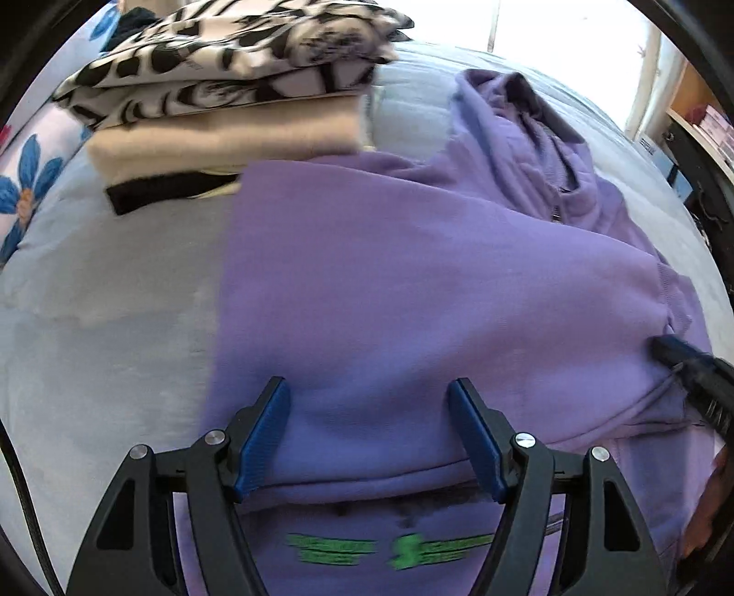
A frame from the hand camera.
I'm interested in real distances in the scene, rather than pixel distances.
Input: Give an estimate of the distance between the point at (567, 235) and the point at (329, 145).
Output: 17.9 cm or so.
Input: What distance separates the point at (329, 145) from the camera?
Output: Approximately 17.8 cm.
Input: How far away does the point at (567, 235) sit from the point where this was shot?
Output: About 15.1 cm from the camera.
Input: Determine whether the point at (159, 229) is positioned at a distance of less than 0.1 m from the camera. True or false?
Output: false
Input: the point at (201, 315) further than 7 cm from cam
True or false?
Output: true
